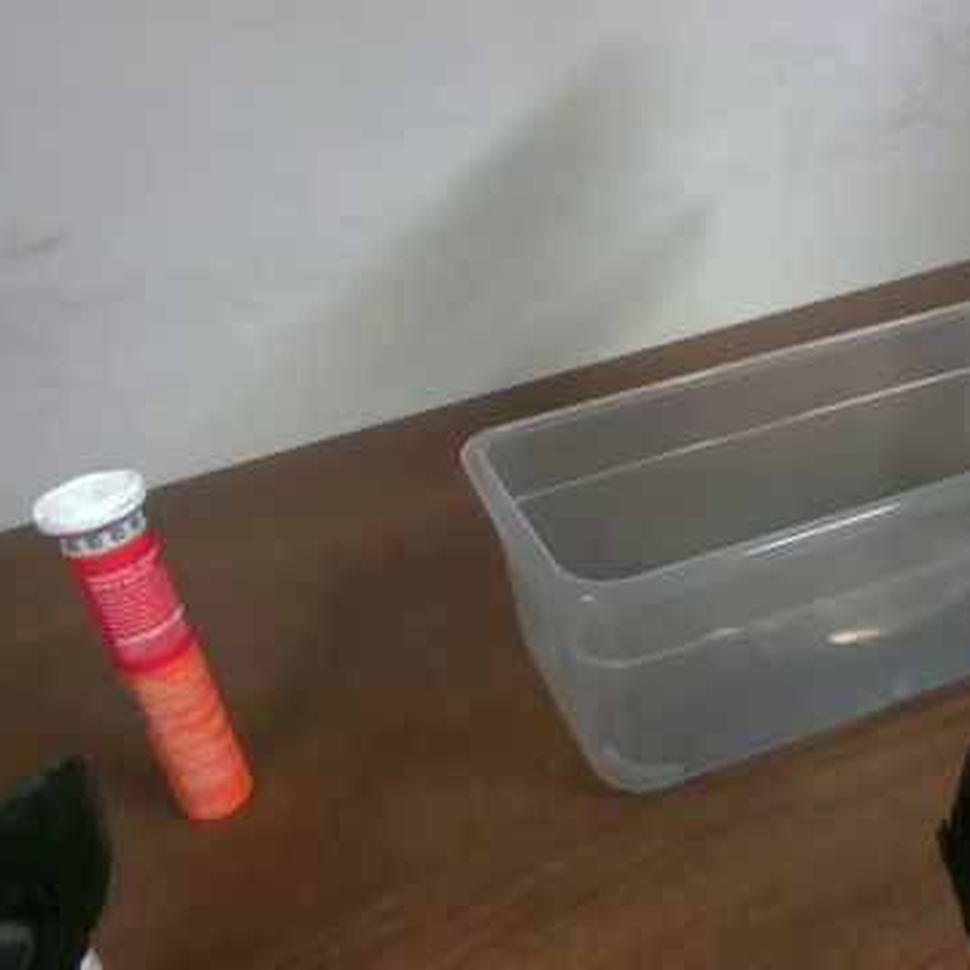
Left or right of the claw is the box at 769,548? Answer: right
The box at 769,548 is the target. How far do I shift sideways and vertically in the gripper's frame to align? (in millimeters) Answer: 73 right, 65 down
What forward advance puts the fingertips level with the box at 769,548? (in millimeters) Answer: 166
